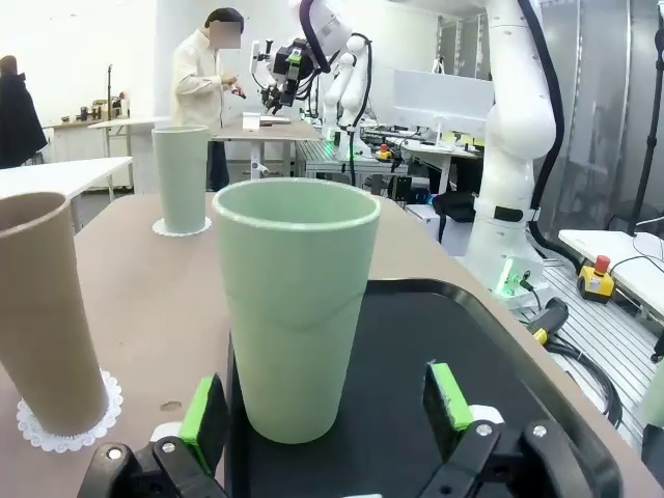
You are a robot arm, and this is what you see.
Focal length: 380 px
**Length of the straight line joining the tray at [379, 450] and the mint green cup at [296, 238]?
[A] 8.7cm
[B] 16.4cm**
B

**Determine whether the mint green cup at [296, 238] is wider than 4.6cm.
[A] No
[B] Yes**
B

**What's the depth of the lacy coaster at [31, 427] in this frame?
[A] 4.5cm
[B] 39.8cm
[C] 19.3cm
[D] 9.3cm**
C

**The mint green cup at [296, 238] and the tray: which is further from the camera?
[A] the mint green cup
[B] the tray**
B

